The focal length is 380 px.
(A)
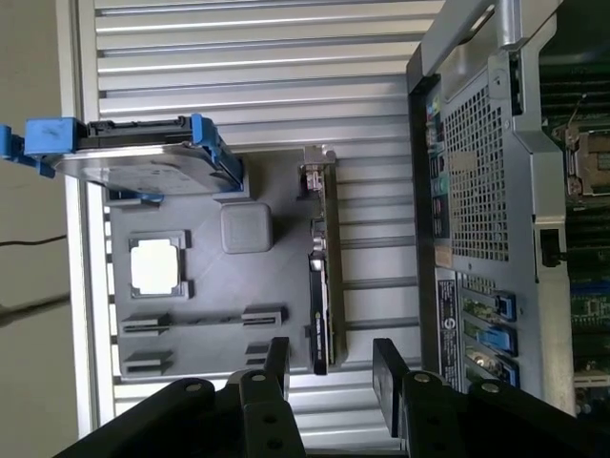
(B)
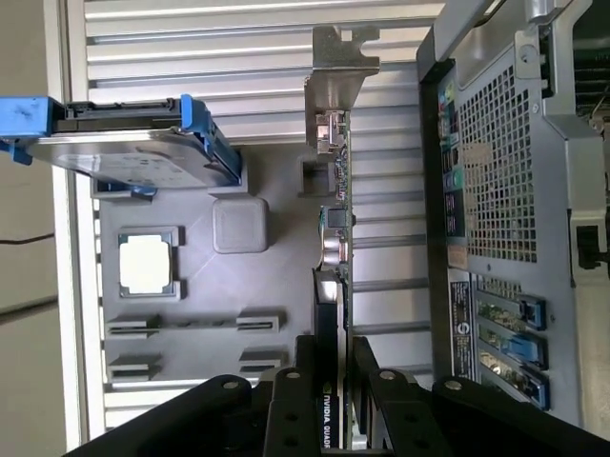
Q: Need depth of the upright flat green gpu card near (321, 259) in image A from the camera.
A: Its depth is about 286 millimetres.
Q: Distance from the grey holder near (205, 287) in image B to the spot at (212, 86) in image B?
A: About 181 millimetres apart.
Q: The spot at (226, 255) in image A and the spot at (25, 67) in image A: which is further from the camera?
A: The spot at (25, 67) in image A, I'd say.
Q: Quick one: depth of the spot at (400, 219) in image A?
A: Estimated at 363 millimetres.
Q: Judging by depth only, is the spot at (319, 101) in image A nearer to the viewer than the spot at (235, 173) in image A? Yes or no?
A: no
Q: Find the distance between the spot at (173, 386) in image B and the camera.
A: About 338 millimetres from the camera.
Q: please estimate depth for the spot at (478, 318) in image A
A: It's about 306 millimetres away.
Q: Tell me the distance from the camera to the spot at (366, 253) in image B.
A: About 338 millimetres.
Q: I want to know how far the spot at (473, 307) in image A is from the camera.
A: Roughly 317 millimetres.
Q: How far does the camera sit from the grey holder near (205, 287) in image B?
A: It's about 332 millimetres away.
